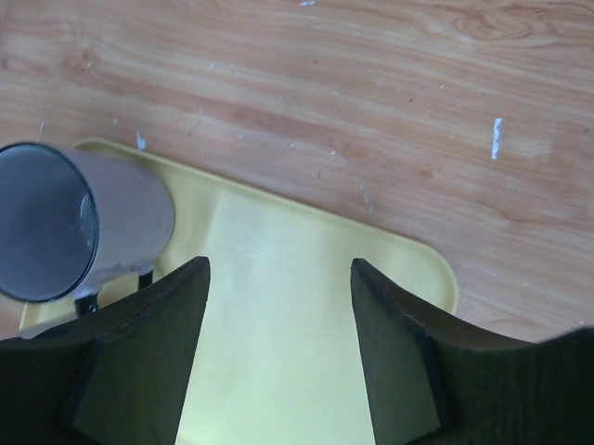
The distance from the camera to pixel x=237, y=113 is 26.2 centimeters.
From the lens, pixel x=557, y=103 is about 22.1 centimeters away.
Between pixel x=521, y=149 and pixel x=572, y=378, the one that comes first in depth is pixel x=572, y=378.
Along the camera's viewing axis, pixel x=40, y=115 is 29.5 centimeters out.
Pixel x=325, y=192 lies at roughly 25.2 centimeters from the camera.
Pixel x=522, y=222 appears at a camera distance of 22.8 centimeters.
